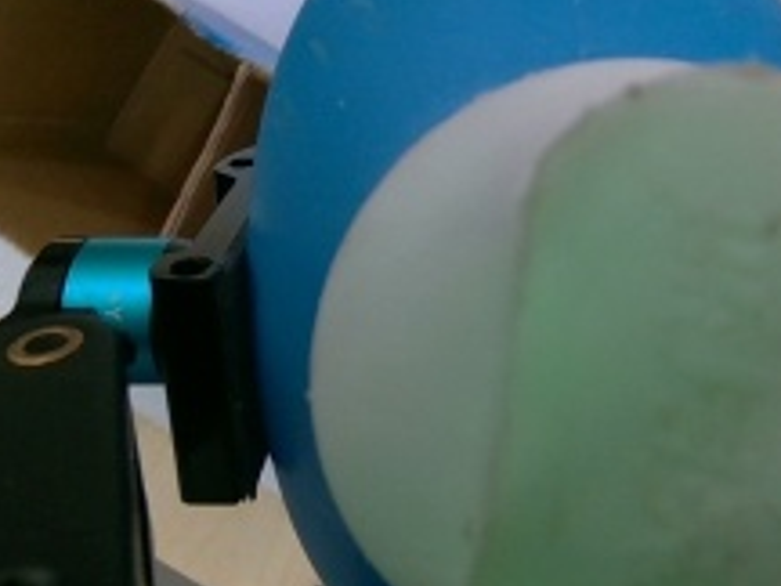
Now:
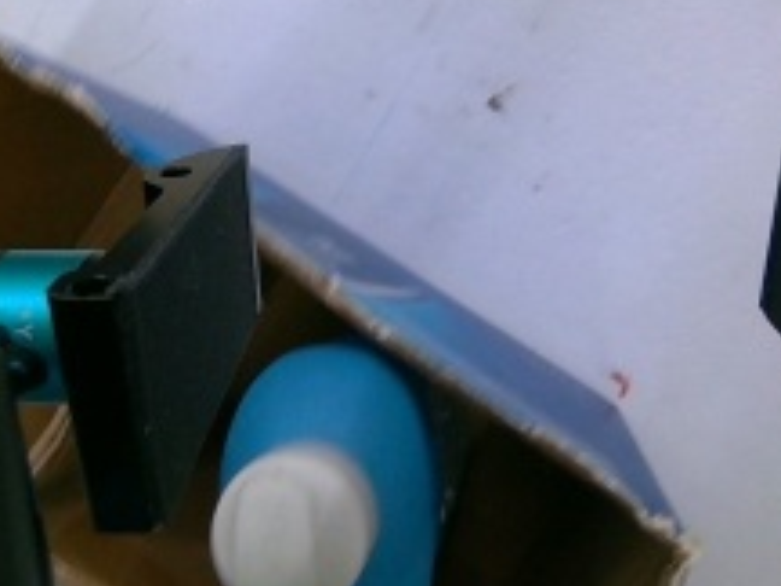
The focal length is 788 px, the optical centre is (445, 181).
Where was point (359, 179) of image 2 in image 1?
hidden
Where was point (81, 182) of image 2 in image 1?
[125, 59]
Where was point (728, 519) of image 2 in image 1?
hidden
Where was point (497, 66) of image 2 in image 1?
out of view
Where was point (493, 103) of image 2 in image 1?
out of view
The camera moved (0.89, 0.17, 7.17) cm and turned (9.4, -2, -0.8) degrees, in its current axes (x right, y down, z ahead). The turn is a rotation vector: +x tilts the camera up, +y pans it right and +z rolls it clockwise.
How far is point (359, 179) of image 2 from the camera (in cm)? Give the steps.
Same point in image 1: hidden, so can't triangulate
Estimated depth ≈ 36.1 cm
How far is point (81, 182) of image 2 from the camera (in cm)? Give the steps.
Same point in image 1: (125, 59)
Lens distortion: small
With the camera's turn undone = (125, 59) rotated by (-9.4, 2, 0.8) degrees = (161, 186)
Disparity in x = 161 - 81 = 80 px
Pixels from centre = 161 - 445 = -284 px
Depth = (focal length · move right - pixels from centre · move ahead) / disparity = (788 · 0.89 - (-284) · 7.17) / 80 = (701.32 - (-2036.28)) / 80 = 2737.6 / 80 = 34.2 cm
